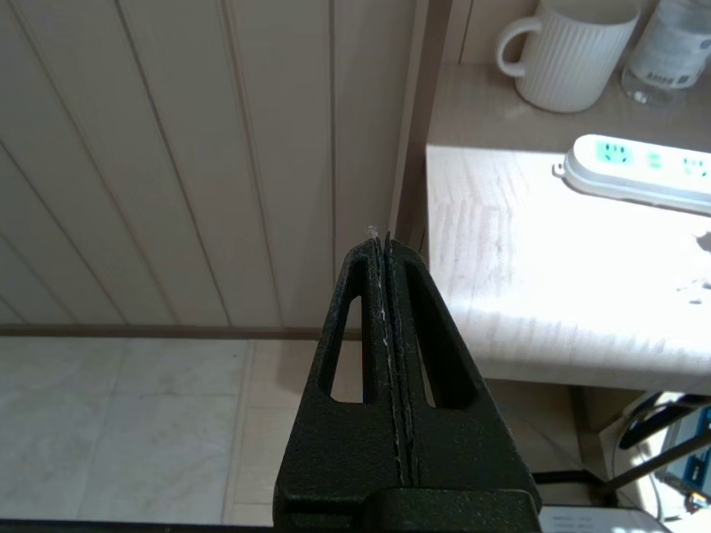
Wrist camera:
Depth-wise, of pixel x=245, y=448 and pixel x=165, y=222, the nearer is pixel x=165, y=222.
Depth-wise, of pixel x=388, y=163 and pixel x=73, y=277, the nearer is pixel x=388, y=163.
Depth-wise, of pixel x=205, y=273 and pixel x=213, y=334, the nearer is pixel x=205, y=273.
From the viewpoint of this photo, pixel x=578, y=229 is 43 cm away.
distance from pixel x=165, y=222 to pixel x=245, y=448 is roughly 53 cm
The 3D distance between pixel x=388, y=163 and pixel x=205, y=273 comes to 49 cm.
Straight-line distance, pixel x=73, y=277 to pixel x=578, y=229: 104 cm.
